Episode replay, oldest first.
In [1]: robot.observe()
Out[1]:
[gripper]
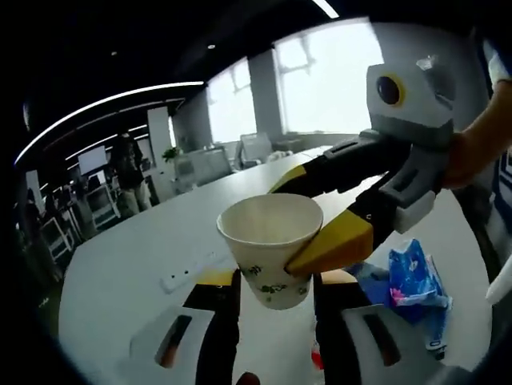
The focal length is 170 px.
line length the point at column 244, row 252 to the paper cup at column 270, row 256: 1.5 cm
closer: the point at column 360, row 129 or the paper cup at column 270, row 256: The paper cup at column 270, row 256
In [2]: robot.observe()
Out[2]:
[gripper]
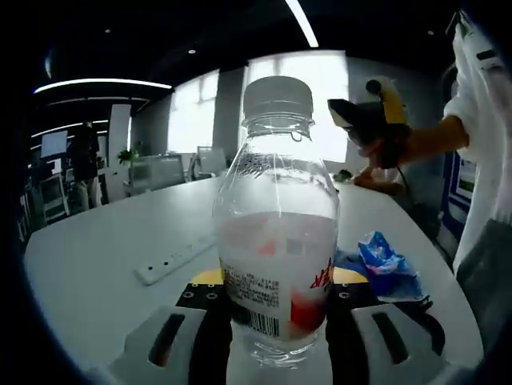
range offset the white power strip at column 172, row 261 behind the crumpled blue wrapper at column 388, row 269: 4.9 cm
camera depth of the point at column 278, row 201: 6.9 cm
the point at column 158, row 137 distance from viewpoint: 365.5 cm
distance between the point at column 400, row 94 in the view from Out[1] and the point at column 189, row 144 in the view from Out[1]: 583.6 cm
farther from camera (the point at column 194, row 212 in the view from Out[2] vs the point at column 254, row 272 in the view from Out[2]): The point at column 194, row 212 in the view from Out[2]
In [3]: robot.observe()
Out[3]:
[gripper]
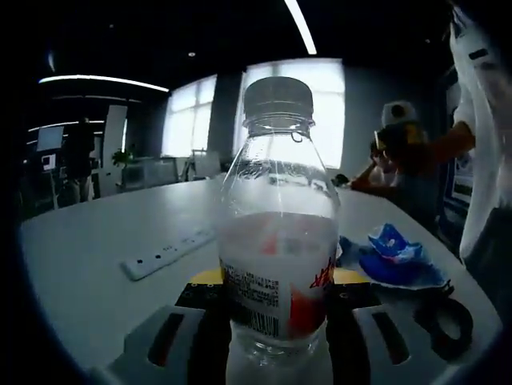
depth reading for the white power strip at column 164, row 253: 22.5 cm
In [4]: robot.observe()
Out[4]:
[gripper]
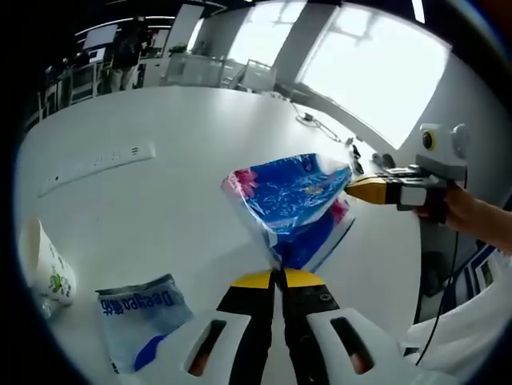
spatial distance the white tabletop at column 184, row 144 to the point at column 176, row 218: 18.4 cm
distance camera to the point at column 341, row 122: 182.6 cm
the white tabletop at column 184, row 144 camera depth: 30.3 cm
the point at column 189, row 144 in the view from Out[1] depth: 490.4 cm
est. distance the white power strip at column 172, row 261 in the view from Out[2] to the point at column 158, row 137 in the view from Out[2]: 481.0 cm
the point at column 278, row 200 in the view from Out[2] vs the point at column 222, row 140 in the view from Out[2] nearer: The point at column 278, row 200 in the view from Out[2]
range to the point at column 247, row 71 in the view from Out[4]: 144.8 cm
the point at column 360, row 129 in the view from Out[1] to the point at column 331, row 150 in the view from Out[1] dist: 224.3 cm
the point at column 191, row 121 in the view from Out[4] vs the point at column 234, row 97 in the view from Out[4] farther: The point at column 234, row 97 in the view from Out[4]
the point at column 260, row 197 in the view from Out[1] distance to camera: 13.1 cm
